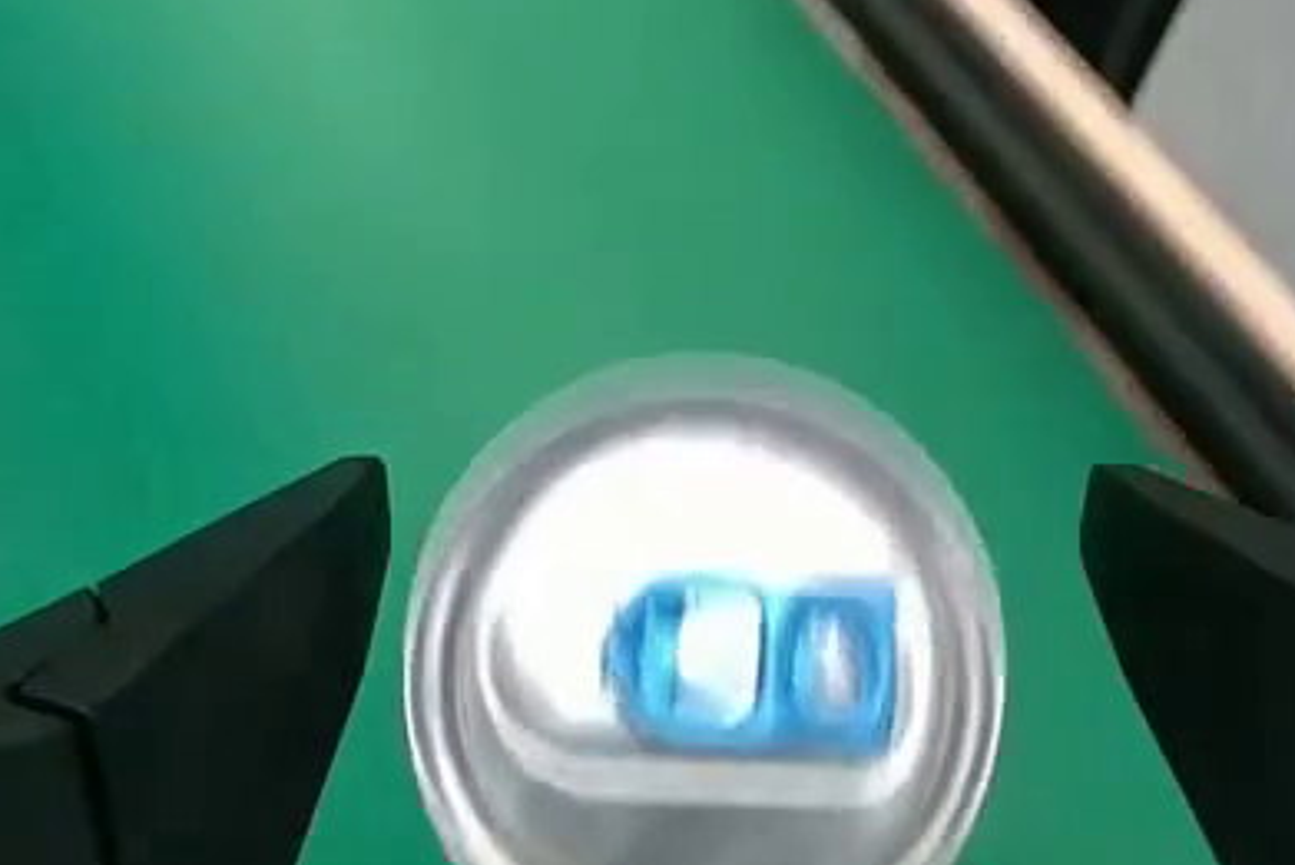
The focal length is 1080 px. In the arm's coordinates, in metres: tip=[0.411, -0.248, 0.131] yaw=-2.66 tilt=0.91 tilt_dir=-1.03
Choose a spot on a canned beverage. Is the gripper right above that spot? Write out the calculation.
Canned beverage: at (707, 637)
Where the gripper would land: (746, 505)
Gap right in the image: about -0.005 m
Gap up in the image: about -0.016 m
Image right, in the arm's axes = (cos(yaw), sin(yaw)) = (cos(-2.66), sin(-2.66)) = (-0.886, -0.463)
Image up, in the arm's axes = (-sin(yaw), cos(yaw)) = (0.463, -0.886)
Move = gap right * image right + gap up * image up = -0.005 * (-0.886, -0.463) + (-0.016) * (0.463, -0.886) = (-0.003, 0.016) m
Target = tip + move = (0.411, -0.248) + (-0.003, 0.016) = (0.408, -0.232) m
Length of the move = sqrt((-0.003)^2 + 0.016^2) = 0.016 m
Lined up (within 0.02 m)? 0.016 < 0.02, so yes
